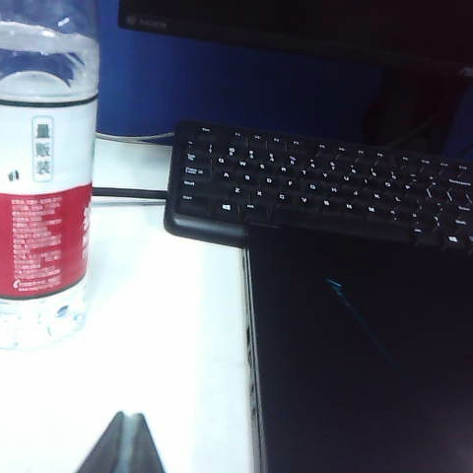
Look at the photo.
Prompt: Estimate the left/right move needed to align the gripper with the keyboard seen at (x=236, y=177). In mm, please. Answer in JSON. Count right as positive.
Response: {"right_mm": 61}

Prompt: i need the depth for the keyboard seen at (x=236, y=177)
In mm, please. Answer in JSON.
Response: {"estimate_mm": 387}

